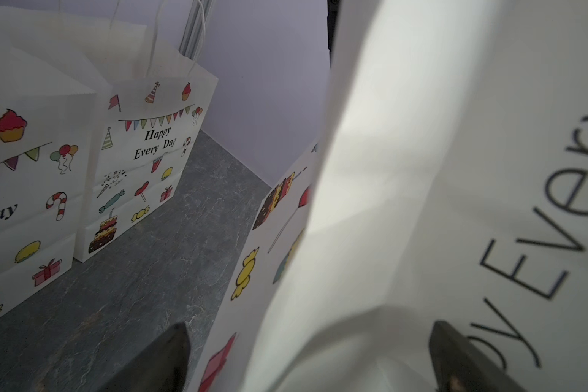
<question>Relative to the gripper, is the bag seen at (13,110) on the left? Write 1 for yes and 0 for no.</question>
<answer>1</answer>
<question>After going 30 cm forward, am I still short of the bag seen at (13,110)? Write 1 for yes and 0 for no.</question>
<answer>0</answer>
